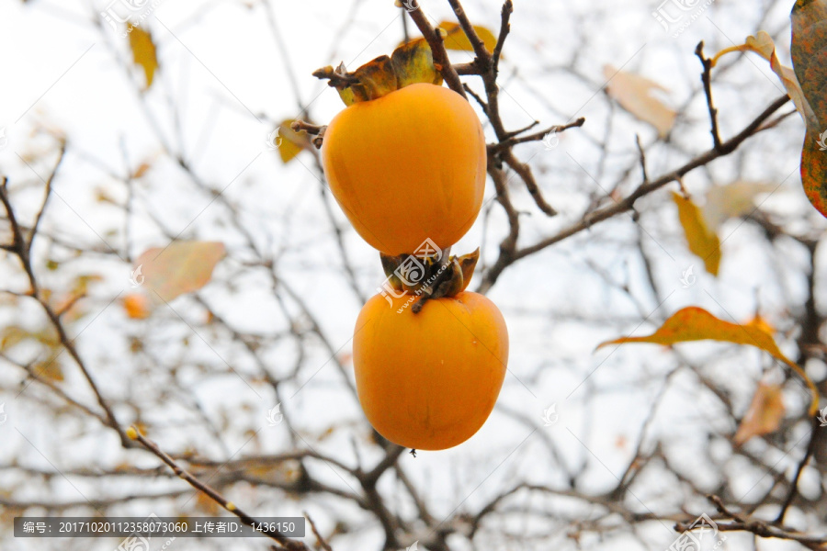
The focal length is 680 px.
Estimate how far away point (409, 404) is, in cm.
28.1
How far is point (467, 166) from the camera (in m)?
0.27
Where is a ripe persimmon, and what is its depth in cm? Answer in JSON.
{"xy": [408, 167], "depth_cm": 25.7}
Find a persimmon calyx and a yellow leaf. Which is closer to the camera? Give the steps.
Persimmon calyx: pixel (384, 73), depth ≈ 27.1 cm
Yellow leaf: pixel (717, 331), depth ≈ 31.7 cm
Comparison: 27.1 < 31.7
Closer to the camera: persimmon calyx
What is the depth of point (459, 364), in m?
0.28
